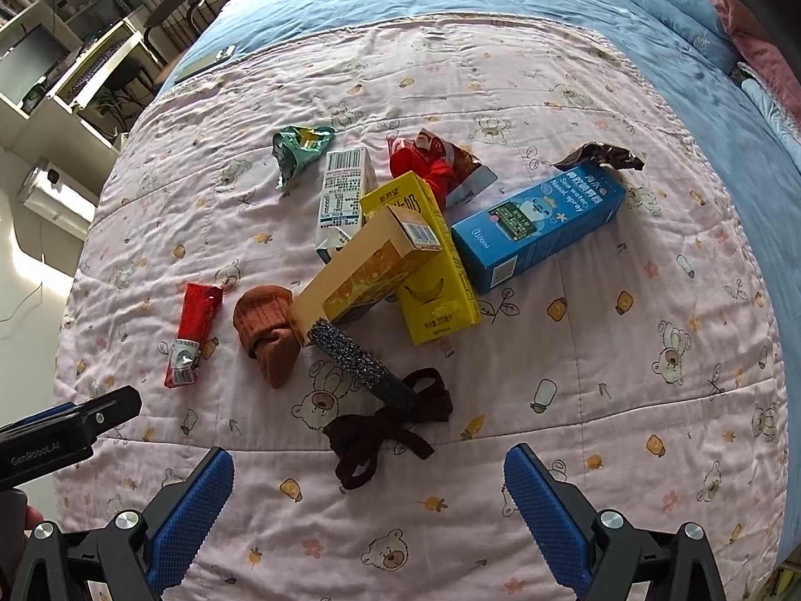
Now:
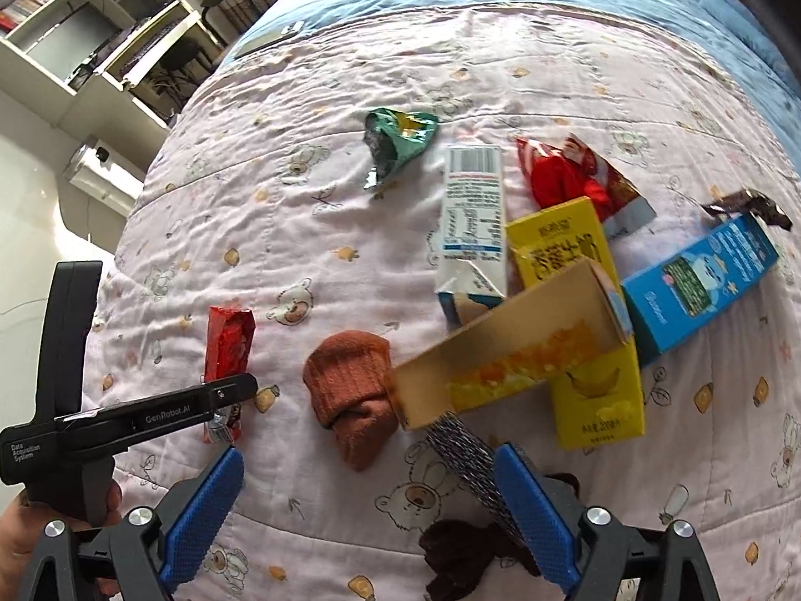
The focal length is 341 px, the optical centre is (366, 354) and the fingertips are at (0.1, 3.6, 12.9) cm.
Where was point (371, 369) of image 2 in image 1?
[278, 309]
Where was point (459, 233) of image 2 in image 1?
[331, 209]
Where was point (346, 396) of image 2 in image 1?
[261, 326]
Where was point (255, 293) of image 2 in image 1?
[198, 275]
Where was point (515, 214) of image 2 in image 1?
[369, 192]
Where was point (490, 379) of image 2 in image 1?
[344, 292]
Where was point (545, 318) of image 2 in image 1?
[368, 246]
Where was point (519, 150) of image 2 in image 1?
[389, 146]
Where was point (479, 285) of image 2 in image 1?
[343, 241]
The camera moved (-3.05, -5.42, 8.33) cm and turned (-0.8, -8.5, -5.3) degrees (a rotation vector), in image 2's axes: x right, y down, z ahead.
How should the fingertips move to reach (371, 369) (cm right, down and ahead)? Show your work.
In image 1: (278, 309)
Lens distortion: small
Without the rotation = (278, 309) rotated by (0.8, 8.5, 5.3) degrees = (335, 300)
Shift in y = 300 - 369 = -69 px
Pixels from centre = 300 - 354 = -54 px
Depth = (focal length * move down - pixels from centre * move ahead) / shift = (341 * (-5.42) - (-54) * 8.33) / (-69) = (-1848.22 - (-449.82)) / (-69) = -1398.4 / (-69) = 20.3 cm
Right of the camera = (x - centre x) * depth / focal length = (371 - 366) * 20.3 / 341 = 0.3 cm
Down from the camera = (y - centre y) * depth / focal length = (369 - 354) * 20.3 / 341 = 0.9 cm
From the fingertips = (right, down, depth) - fingertips = (0.3, 0.9, 20.3) - (0.1, 3.6, 12.9) = (0.2, -2.7, 7.4) cm
If I closed now, would that point be between the fingertips? no
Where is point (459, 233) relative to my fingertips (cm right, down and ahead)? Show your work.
In image 1: (331, 209)
Lens distortion: too large to triangulate
Depth: about 17.4 cm
Right of the camera: about 5.1 cm
Down from the camera: about -6.6 cm
From the fingertips = (right, down, depth) - fingertips = (5.1, -6.6, 17.4) - (0.1, 3.6, 12.9) = (5.0, -10.2, 4.5) cm
If I closed now, would that point be between the fingertips? no
